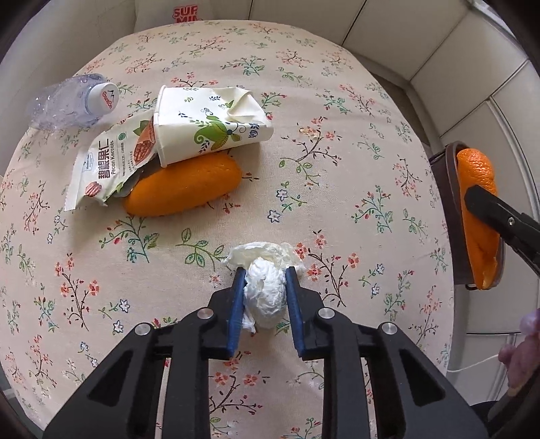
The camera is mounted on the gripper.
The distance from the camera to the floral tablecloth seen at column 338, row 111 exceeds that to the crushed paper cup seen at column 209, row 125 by 8.4 centimeters.
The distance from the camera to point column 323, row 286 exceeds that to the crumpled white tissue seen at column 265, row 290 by 3.7 centimeters.
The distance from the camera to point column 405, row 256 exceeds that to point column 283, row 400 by 5.2 centimeters.
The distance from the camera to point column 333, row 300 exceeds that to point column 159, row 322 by 2.6 centimeters.
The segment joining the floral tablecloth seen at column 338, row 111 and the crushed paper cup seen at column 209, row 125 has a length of 15.4 centimeters.
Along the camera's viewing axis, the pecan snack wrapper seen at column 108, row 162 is 12.6 centimeters out.
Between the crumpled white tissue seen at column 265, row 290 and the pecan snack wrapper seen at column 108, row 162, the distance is 15.2 centimeters.
